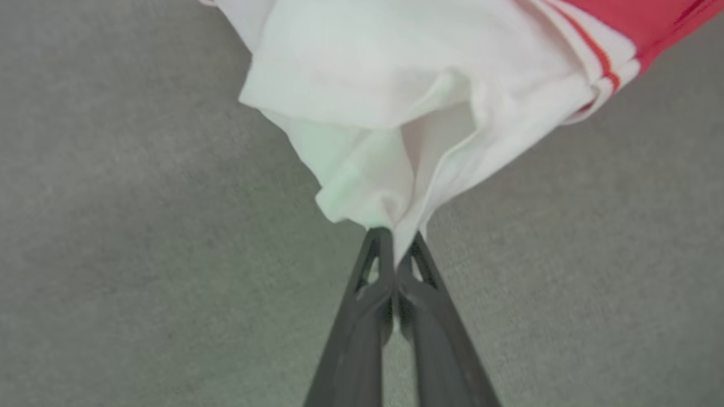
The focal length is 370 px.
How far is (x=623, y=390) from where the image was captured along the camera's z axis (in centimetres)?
19.2

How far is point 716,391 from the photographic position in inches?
7.54

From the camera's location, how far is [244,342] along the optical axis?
0.17m

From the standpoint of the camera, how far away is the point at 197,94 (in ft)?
0.56

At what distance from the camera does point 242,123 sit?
6.72 inches

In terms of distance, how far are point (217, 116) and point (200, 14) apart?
51mm

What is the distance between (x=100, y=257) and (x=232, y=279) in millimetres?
62

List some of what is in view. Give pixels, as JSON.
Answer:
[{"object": "white sleeve", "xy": [383, 82]}]

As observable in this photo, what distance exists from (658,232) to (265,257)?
210 millimetres

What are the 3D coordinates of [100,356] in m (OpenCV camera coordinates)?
(-0.122, 0.071, 0.177)

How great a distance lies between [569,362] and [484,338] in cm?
5.0

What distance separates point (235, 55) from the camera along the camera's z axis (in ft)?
0.56

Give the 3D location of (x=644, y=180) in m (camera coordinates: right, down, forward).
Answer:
(0.157, -0.012, 0.187)

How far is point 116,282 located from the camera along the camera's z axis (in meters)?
0.17

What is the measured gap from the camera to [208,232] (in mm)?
172
